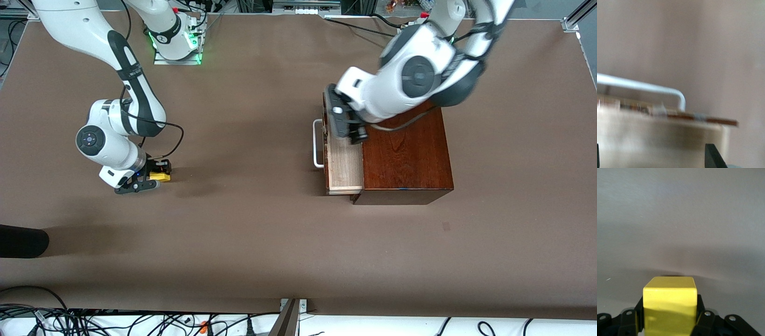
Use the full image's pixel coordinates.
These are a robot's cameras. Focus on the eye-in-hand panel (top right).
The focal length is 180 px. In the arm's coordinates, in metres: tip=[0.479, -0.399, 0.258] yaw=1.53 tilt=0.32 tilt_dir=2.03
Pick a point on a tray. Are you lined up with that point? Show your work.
Tray: at (630, 134)
Going straight down, the gripper lands at: (630, 119)
Error right in the image ≈ -0.002 m
Error up in the image ≈ -0.028 m
Image right, in the arm's axes = (cos(yaw), sin(yaw)) = (cos(1.53), sin(1.53)) = (0.041, 0.999)
Image up, in the arm's axes = (-sin(yaw), cos(yaw)) = (-0.999, 0.041)
Move = error right × image right + error up × image up = -0.002 × (0.041, 0.999) + (-0.028) × (-0.999, 0.041) = (0.028, -0.003) m
New position = tip + move = (0.479, -0.399) + (0.028, -0.003) = (0.507, -0.402) m
Distance to move = √(0.028² + (-0.003)²) = 0.028 m
Lined up (within 0.02 m)? 0.028 ≥ 0.02, so no
